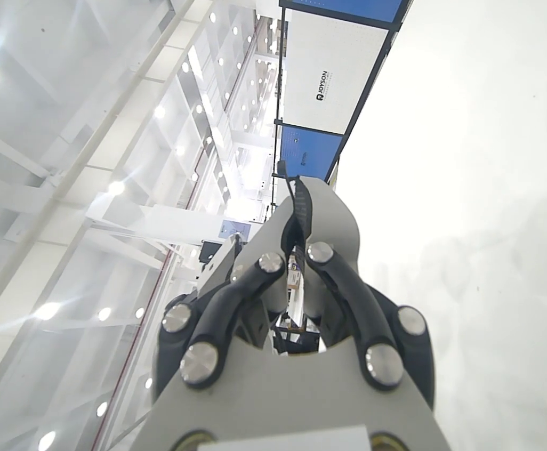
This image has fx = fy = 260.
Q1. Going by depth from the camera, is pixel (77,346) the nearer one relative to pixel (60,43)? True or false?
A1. False

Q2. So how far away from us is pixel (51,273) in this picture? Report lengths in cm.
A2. Estimated at 335 cm.

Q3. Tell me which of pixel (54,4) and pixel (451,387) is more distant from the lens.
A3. I'd go with pixel (54,4).

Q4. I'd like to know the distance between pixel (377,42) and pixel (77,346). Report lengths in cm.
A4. approx 575 cm

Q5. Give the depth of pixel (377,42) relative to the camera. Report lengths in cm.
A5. About 197 cm.

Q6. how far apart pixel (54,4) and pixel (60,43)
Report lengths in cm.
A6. ~42 cm

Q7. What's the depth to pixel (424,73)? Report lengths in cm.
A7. Depth: 26 cm.

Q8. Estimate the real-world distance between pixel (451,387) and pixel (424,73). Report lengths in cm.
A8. My estimate is 32 cm.

